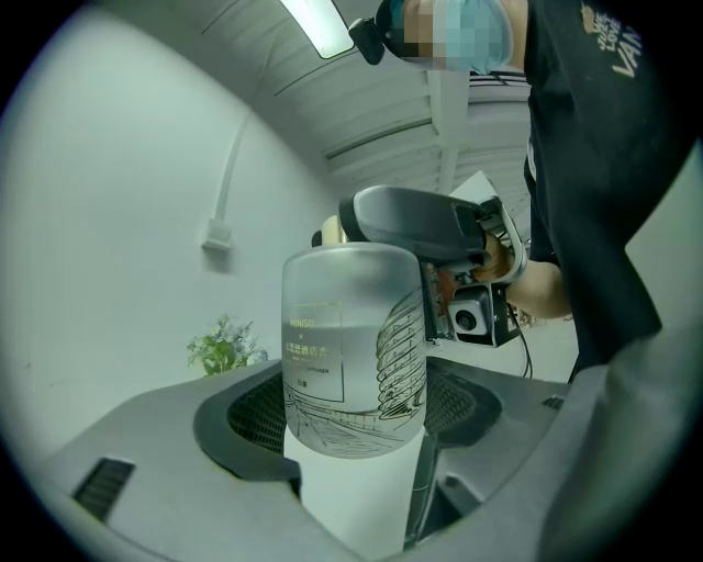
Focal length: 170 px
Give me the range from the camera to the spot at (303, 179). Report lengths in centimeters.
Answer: 113.6 centimeters
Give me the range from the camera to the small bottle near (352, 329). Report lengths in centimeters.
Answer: 5.6 centimeters
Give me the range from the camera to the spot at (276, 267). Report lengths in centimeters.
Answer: 75.6 centimeters
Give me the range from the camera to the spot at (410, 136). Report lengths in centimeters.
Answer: 133.0 centimeters
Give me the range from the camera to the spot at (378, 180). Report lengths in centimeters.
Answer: 209.3 centimeters
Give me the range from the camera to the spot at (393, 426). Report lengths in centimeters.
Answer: 5.4 centimeters
